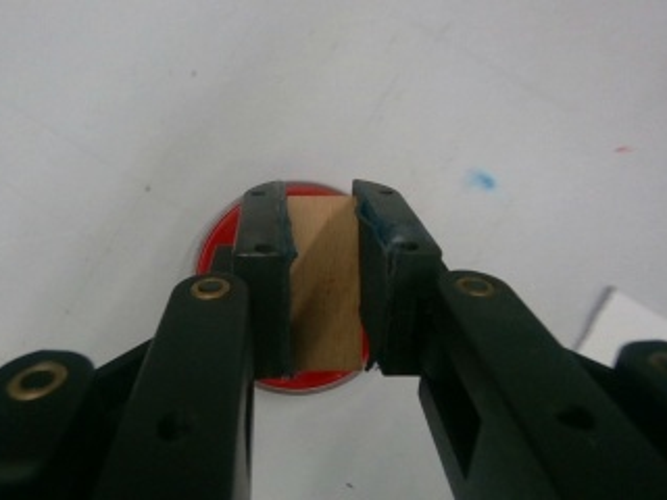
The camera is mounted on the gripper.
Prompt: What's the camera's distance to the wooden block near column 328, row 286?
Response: About 9.2 cm

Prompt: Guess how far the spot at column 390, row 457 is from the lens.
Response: About 17.8 cm

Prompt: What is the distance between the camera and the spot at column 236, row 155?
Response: About 18.6 cm

